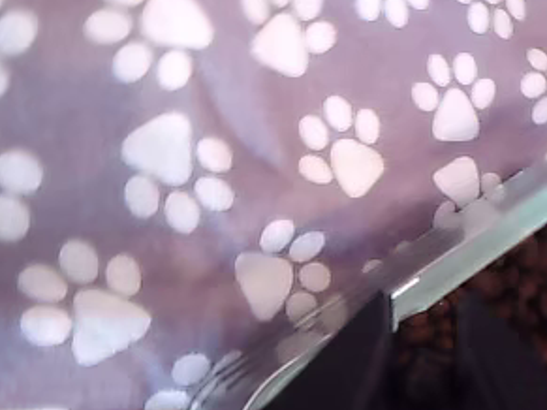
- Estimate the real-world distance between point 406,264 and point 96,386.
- Approximately 9.2 cm.
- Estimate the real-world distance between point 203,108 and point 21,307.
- Approximately 6.9 cm.
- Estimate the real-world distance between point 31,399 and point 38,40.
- Approximately 8.8 cm.
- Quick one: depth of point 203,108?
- I'd estimate 24.4 cm.
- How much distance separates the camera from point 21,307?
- It's roughly 21.9 cm from the lens.
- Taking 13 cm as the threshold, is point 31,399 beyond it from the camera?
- yes
